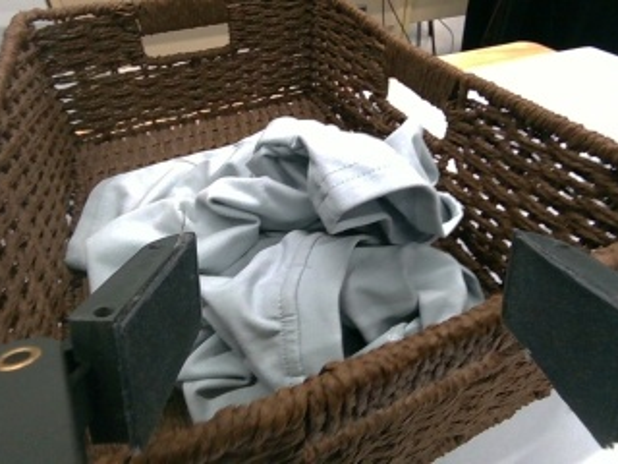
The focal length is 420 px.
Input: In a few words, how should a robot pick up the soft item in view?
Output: Pinch a raised fold and lift gently.
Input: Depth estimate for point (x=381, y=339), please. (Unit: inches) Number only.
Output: 7.3
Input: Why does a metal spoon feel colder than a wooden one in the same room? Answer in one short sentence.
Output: Metal conducts heat away from your hand faster than wood does.
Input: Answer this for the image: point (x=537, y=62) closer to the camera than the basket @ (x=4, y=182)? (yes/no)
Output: no
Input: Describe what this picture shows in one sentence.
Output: An open gripper is poised over a brown woven basket holding a crumpled, pale grey-blue piece of clothing.
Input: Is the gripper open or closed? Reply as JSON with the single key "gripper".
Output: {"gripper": "open"}
